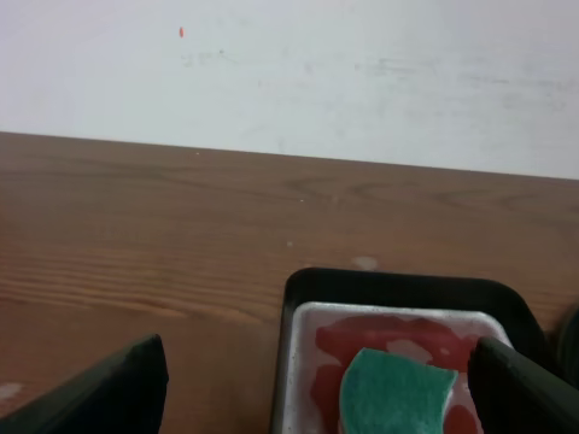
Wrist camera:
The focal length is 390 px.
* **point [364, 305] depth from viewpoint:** 32 cm
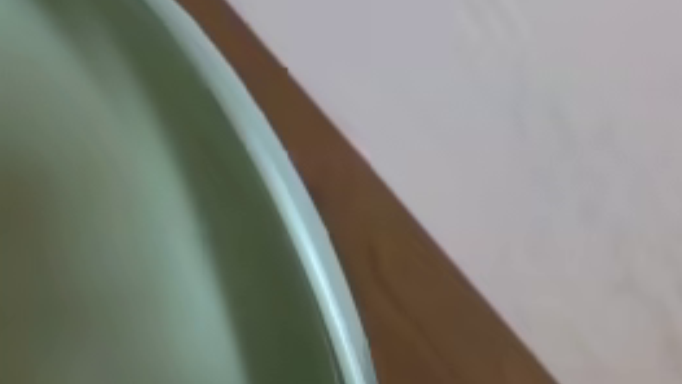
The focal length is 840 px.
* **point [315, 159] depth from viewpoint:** 62 cm
